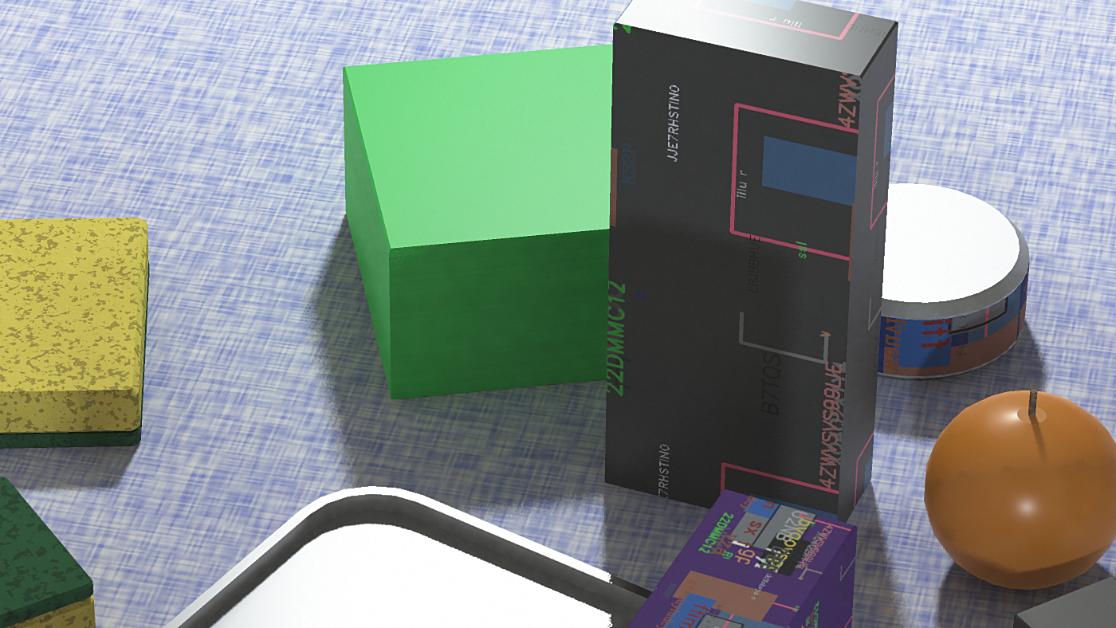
what depth is the surface at (387,371) at
1.71 metres

From where this photo was taken, how far away is the box located at (747,249)?
1.59 metres

Please tell me the depth of the surface at (445,410) as seen from the camera.
1.71 metres

Judge whether the surface at (520,190) lies more than 3 metres away from the camera. Return a boolean.
False

Tell me the distance between the camera and the surface at (65,453).
1.68 metres

So which is further, the surface at (779,90) or the surface at (603,34)?
The surface at (603,34)

